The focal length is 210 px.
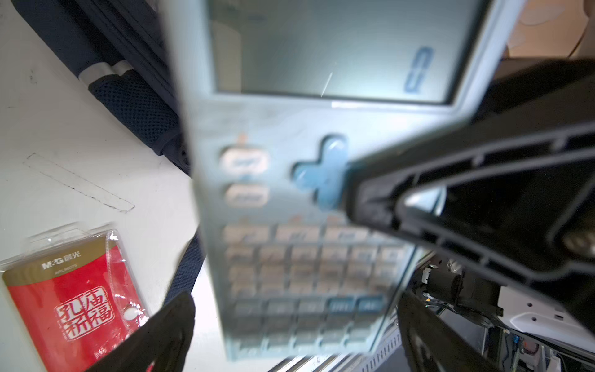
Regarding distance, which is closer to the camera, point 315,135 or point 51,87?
point 315,135

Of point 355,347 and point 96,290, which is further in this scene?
point 96,290

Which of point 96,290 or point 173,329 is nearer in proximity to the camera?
point 173,329

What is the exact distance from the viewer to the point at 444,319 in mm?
464

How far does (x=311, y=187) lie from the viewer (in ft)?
0.198

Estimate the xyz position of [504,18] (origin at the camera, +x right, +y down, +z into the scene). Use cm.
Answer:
(4.6, -3.5, 4.6)

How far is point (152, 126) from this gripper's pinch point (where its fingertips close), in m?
0.208

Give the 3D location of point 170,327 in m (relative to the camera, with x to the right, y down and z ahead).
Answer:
(-0.047, 0.050, 0.077)

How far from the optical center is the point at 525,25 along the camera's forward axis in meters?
0.490

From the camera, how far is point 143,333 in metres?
0.069

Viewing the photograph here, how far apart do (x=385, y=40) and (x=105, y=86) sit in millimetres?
244

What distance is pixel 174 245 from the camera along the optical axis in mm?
243

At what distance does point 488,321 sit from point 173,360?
0.505 meters

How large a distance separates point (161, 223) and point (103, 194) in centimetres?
5.9

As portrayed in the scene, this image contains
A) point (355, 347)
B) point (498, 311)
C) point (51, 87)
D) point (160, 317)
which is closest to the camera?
point (160, 317)

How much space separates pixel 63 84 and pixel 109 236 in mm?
145

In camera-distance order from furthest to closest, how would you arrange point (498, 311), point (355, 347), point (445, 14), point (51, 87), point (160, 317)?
point (498, 311), point (51, 87), point (355, 347), point (160, 317), point (445, 14)

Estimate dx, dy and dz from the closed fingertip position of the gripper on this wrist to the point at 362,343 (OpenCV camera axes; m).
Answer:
(0.030, 0.018, 0.001)

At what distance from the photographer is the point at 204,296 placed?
0.257 metres

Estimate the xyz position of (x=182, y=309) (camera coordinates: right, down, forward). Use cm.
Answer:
(-4.7, 4.8, 8.6)

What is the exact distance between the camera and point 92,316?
0.667 ft

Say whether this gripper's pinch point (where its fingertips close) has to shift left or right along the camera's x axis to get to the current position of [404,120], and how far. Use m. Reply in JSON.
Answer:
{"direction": "right", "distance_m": 0.028}

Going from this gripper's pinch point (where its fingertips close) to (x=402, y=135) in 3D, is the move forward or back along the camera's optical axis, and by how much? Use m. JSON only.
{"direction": "back", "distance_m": 0.040}

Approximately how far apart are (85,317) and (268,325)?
234 millimetres

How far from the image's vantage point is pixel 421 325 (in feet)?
0.251

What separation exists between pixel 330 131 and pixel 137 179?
0.252 metres

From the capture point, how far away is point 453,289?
426 mm
